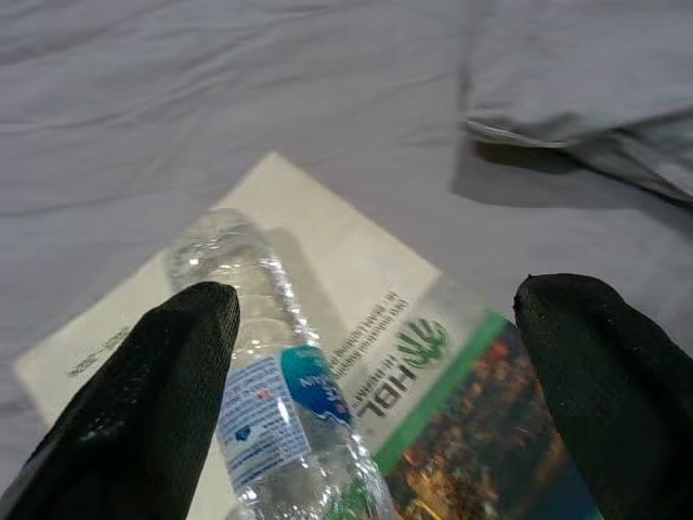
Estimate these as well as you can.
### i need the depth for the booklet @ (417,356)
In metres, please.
0.229

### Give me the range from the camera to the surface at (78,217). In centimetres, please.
30.4

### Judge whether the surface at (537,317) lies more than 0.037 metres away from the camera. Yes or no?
Yes

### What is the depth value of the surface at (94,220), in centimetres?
30.1

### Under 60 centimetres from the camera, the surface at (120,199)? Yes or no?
Yes

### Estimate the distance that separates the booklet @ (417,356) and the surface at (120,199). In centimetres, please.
23.1

